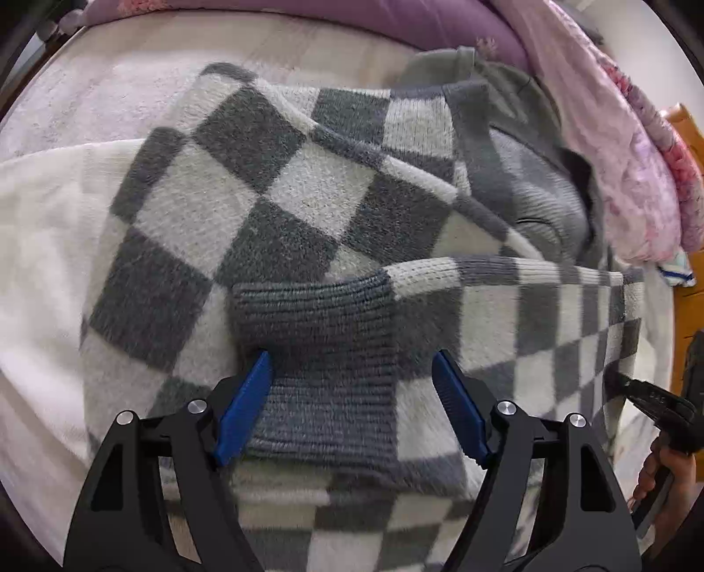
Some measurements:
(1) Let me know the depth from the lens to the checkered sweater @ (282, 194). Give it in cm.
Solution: 12.5 cm
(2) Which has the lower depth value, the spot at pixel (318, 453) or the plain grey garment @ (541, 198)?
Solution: The spot at pixel (318, 453)
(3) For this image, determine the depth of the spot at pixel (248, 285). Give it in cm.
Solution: 11.2 cm
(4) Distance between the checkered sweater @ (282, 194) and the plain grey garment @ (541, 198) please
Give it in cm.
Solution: 20.0 cm
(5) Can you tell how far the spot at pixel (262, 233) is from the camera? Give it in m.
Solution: 0.119 m
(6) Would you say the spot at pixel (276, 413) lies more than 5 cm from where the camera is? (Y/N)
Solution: Y
